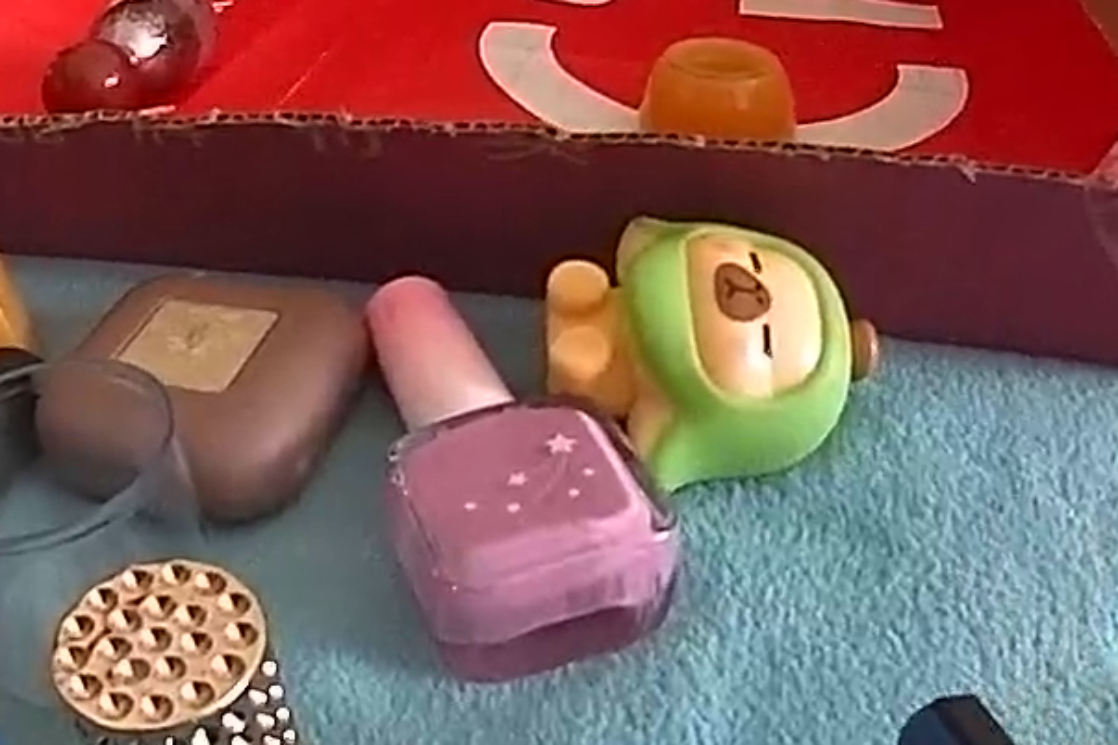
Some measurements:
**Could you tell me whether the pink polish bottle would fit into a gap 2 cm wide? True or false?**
false

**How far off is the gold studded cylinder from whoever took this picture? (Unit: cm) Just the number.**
11.9

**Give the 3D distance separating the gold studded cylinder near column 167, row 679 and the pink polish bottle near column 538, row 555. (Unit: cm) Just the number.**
5.1

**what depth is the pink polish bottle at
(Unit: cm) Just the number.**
14.6

